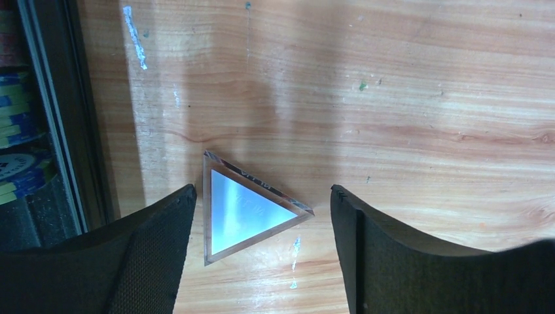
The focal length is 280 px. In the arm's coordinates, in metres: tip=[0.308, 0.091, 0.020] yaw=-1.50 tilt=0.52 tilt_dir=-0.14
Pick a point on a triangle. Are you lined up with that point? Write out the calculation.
Triangle: at (251, 212)
Spot straight below the gripper: (263, 190)
Error right in the image ~ -0.007 m
Error up in the image ~ -0.014 m
Image right, in the arm's axes = (cos(yaw), sin(yaw)) = (cos(-1.50), sin(-1.50)) = (0.071, -0.997)
Image up, in the arm's axes = (-sin(yaw), cos(yaw)) = (0.997, 0.071)
Move = error right * image right + error up * image up = -0.007 * (0.071, -0.997) + (-0.014) * (0.997, 0.071) = (-0.014, 0.006) m
Target = tip + move = (0.308, 0.091) + (-0.014, 0.006) = (0.294, 0.097) m
Distance to move = sqrt((-0.014)**2 + 0.006**2) = 0.015 m
Lined up (within 0.02 m)? 0.015 < 0.02, so yes
